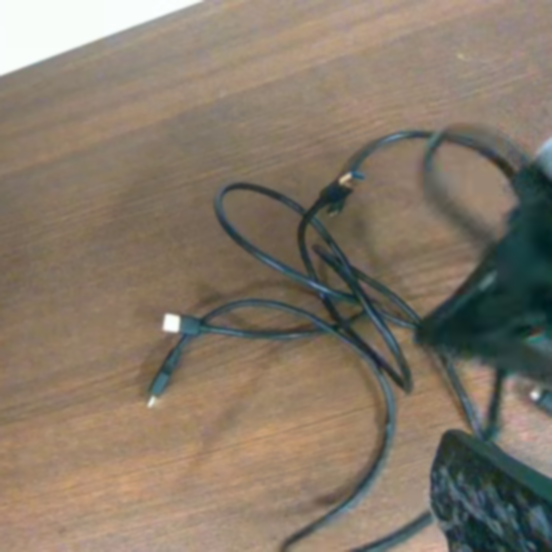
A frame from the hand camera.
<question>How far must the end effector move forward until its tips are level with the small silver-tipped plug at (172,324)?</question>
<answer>approx. 30.3 centimetres</answer>
